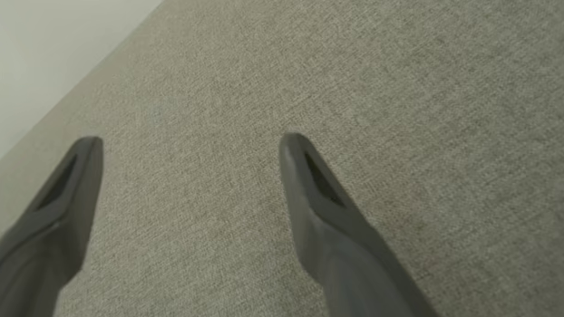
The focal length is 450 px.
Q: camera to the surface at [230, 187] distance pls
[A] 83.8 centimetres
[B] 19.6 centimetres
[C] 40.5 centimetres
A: B
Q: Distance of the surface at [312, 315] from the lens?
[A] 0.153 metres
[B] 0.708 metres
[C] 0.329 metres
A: A
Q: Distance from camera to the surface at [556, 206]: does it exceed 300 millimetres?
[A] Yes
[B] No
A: B
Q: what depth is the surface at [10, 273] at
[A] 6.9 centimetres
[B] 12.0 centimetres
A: A
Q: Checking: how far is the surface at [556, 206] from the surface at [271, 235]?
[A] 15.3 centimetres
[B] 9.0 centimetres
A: B
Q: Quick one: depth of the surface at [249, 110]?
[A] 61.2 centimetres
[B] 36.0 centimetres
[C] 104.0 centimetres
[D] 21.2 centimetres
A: D
